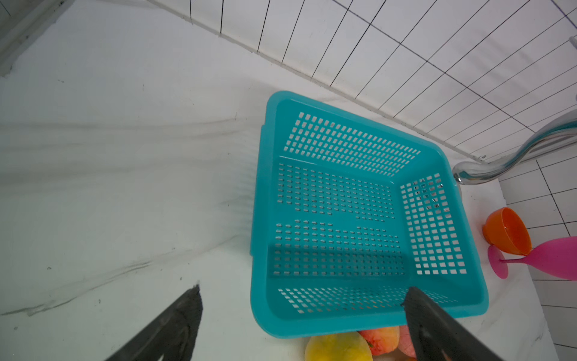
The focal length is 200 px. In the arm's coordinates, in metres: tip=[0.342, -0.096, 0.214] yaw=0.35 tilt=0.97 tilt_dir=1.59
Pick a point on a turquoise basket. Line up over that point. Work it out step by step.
Turquoise basket: pixel (361, 231)
Spot straight below the gripper: (229, 284)
Error right in the picture ≈ 0.220 m
Error up in the picture ≈ 0.081 m
Picture right, in the arm's axes = (cos(yaw), sin(yaw)) = (cos(0.35), sin(0.35)) = (0.939, 0.343)
Picture up, in the arm's axes = (-sin(yaw), cos(yaw)) = (-0.343, 0.939)
Move = error right × picture right + error up × picture up = 0.220 × (0.939, 0.343) + 0.081 × (-0.343, 0.939) = (0.179, 0.152) m
Goal = tip + move = (0.342, -0.096) + (0.179, 0.152) = (0.521, 0.056) m
Length of the move = √(0.179² + 0.152²) = 0.235 m
Lined up to begin with (within 0.02 m)? 0.235 ≥ 0.02, so no
